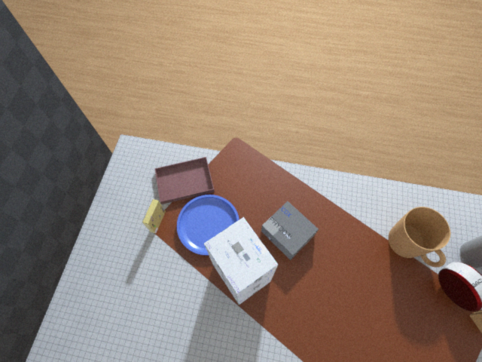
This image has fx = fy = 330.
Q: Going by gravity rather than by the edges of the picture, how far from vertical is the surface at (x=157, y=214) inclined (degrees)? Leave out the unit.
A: 0
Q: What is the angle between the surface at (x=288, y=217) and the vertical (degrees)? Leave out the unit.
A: 90
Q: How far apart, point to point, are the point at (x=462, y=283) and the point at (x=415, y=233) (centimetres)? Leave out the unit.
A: 13
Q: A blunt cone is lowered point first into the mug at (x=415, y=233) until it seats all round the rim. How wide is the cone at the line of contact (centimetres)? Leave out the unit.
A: 8
